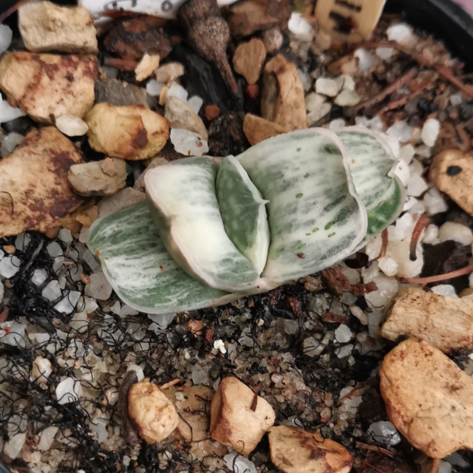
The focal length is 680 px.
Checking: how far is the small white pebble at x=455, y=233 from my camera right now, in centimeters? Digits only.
11.7

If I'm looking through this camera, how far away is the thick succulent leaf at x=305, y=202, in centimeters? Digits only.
9.0

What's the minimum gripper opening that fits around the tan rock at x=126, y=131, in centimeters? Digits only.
0.9

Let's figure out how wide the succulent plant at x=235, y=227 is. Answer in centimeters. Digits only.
1.8

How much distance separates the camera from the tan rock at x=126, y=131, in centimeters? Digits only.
10.7

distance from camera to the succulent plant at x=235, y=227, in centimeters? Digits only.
9.1

